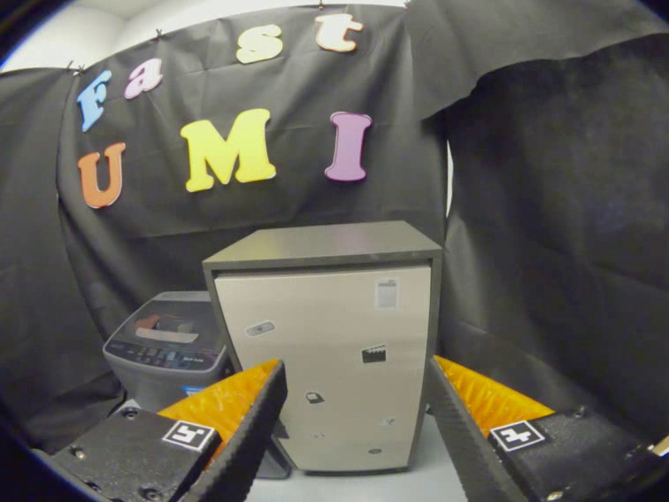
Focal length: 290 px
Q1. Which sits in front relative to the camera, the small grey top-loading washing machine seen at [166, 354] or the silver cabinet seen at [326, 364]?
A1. Looks like the silver cabinet.

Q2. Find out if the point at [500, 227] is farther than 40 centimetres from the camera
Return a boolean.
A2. true

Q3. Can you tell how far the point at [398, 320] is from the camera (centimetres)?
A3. The camera is 42.1 centimetres from the point at [398, 320].

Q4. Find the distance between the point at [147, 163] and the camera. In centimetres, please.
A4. The point at [147, 163] sits about 94.2 centimetres away.

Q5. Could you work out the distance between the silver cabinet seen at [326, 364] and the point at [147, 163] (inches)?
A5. 43.9 inches or so.

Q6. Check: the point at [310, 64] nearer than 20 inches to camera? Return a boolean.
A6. false

